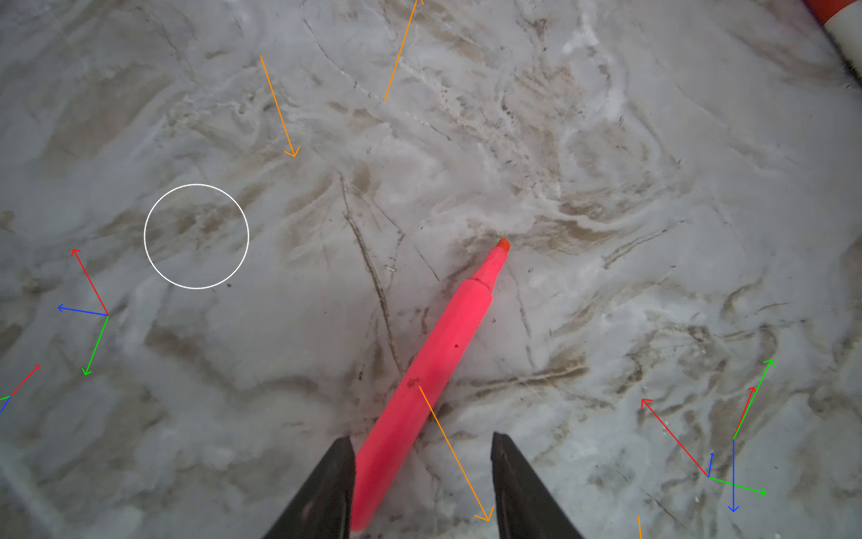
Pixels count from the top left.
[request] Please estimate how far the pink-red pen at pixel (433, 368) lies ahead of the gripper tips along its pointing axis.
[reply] 2.8 centimetres.
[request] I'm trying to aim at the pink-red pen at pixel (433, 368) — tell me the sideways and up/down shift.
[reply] That's 0.4 centimetres right and 0.8 centimetres up.
